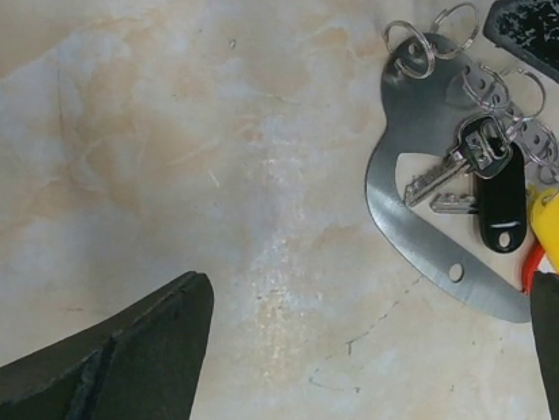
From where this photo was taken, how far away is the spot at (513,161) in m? 0.234 m.
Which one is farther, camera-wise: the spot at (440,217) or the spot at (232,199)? The spot at (440,217).
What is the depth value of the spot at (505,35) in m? 0.170 m.
